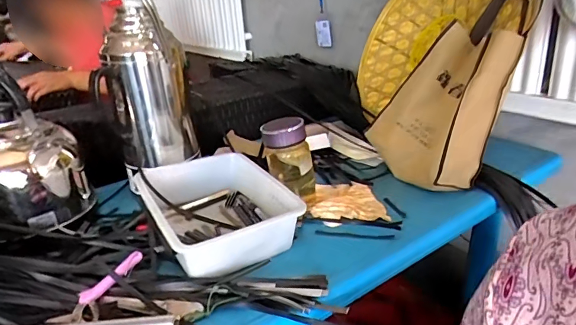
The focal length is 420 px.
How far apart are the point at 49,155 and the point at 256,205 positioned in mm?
363

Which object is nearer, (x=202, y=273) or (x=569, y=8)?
(x=202, y=273)

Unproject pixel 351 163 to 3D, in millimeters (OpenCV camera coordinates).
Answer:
(144, 3, 944)

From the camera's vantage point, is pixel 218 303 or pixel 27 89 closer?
pixel 218 303

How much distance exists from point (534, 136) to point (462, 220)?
1.459 ft

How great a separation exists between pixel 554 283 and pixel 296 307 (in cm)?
39.6

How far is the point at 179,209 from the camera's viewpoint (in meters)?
0.78

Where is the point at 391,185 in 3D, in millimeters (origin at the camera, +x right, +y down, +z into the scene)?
(205, 45, 835)

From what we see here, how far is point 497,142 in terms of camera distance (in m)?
0.93

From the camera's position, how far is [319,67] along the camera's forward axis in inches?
49.10

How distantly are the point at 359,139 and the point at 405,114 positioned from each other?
15.7 cm

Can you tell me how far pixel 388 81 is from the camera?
1.13 metres

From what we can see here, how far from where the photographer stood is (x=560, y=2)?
74.1 centimetres

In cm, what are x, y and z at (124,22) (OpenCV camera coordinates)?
(-29.5, -25.3, 77.7)

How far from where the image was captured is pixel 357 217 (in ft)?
2.41

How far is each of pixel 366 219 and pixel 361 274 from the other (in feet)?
0.43

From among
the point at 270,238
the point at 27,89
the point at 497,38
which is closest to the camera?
the point at 270,238

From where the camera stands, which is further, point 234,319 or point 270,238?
point 270,238

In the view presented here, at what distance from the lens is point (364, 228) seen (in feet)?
2.32

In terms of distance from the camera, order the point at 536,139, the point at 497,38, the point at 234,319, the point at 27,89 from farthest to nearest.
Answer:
the point at 27,89
the point at 536,139
the point at 497,38
the point at 234,319

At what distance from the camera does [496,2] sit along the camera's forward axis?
0.84m

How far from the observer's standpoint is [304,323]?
51.6 centimetres

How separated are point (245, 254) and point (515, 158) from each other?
24.23 inches
